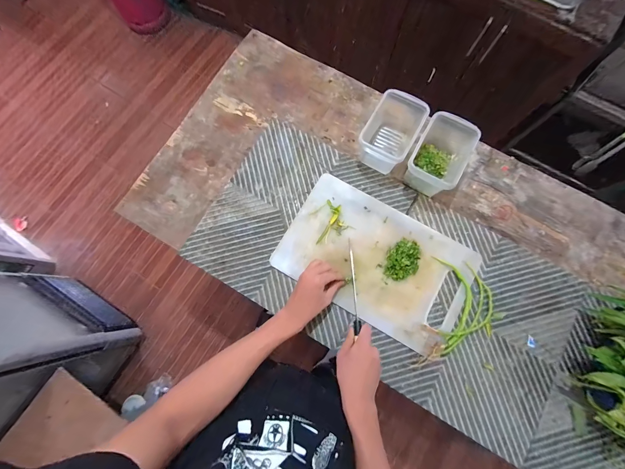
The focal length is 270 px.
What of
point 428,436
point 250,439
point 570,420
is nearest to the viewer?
point 250,439

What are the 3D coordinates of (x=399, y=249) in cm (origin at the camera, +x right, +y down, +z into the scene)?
(18.7, 3.3, 59.3)

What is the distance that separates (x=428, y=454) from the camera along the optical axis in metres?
1.340

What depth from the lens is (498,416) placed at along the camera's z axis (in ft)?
1.745

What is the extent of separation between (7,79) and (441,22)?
2.701 meters

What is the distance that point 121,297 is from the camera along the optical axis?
57.23 inches

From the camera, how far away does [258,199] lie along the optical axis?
25.03 inches

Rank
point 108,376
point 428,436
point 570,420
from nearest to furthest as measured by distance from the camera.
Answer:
point 570,420 → point 108,376 → point 428,436

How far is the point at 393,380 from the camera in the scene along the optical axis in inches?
21.32

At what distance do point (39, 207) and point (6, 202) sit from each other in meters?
0.156

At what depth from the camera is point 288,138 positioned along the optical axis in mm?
670

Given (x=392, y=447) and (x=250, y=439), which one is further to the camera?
(x=392, y=447)

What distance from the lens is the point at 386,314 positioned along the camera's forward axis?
0.573m

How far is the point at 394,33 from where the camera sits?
124.8cm

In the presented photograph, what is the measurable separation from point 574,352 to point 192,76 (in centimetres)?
223.5

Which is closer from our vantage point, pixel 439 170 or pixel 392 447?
pixel 439 170

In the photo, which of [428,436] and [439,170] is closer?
[439,170]

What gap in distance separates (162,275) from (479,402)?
1505 mm

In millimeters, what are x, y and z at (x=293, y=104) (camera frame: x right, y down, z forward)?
(-49, -333, 705)

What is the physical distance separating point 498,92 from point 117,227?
1992mm

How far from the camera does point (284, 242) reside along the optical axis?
0.600 m

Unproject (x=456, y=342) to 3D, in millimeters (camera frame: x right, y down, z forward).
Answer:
(290, 217, 552)

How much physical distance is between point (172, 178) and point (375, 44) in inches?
47.57
